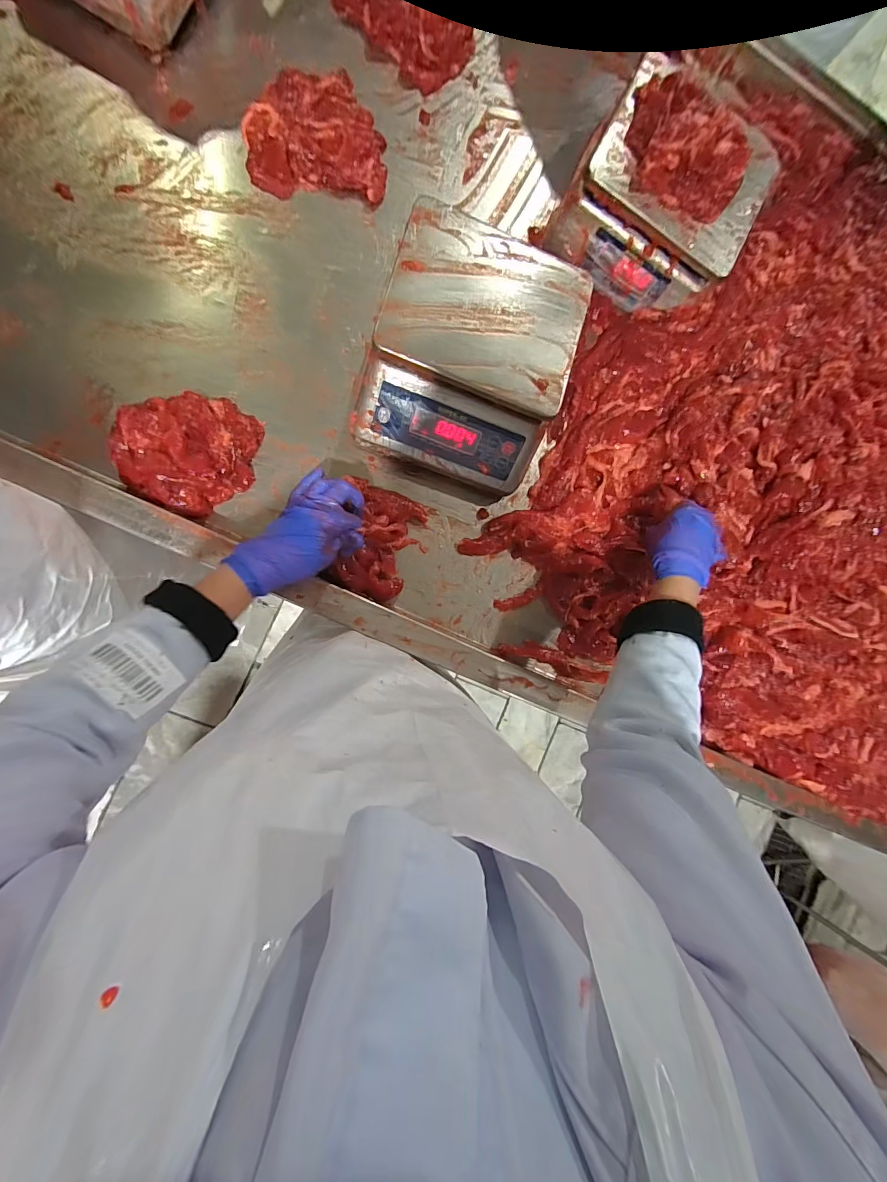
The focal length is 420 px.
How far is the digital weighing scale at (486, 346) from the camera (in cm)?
51.7
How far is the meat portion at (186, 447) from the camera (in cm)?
49.6
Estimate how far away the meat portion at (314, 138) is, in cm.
54.1
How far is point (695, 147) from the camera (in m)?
0.483
